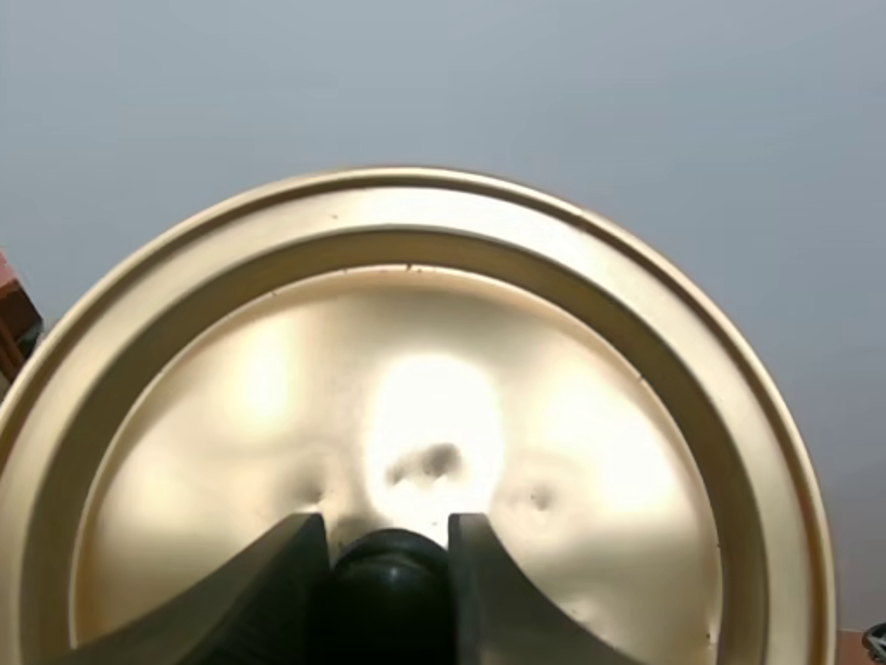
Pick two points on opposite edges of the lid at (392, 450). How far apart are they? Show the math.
True size ≈ 17.1 cm
Edge pixels: (2, 407), (819, 499)
Size in the image = √((819 - 2)² + (499 - 407)²) = 822 px
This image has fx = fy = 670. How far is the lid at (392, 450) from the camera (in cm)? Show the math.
Distance = focal length × true size / size in the image = 670 × 17.1 / 822 = 13.9 cm
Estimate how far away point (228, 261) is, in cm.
15.1
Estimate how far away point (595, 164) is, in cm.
39.2
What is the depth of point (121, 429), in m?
0.151
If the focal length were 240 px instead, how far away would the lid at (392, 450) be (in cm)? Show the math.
Distance = focal length × true size / size in the image = 240 × 17.1 / 822 = 5.0 cm
